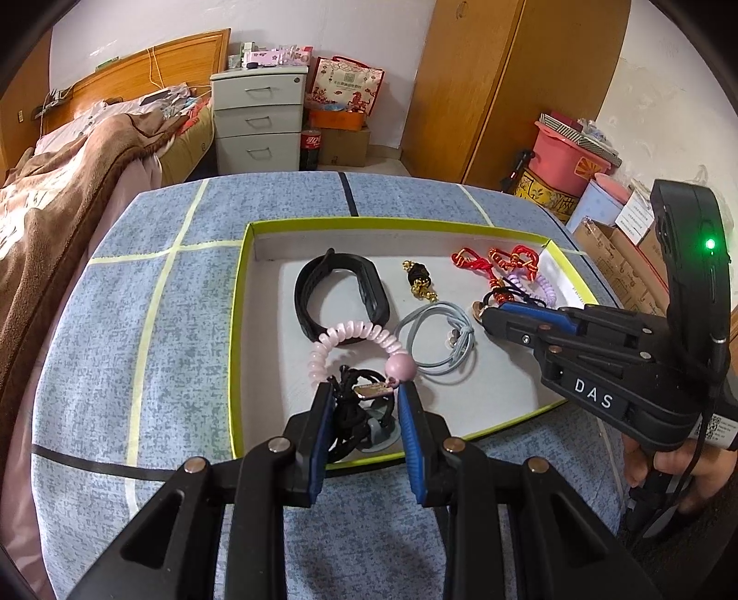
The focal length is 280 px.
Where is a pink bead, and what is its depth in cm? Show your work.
Location: (401, 367)
Endpoints: (384, 367), (417, 367)
Apparent span = 417 - 384 = 33 px
Real span ~ 1.6 cm
Distance from the camera = focal length * real span / apparent span = 280 * 1.6 / 33 = 13.6 cm
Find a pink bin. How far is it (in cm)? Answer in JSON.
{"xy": [565, 165], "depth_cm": 70.0}
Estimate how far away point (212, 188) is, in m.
0.247
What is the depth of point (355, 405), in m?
0.120
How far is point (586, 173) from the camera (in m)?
0.692
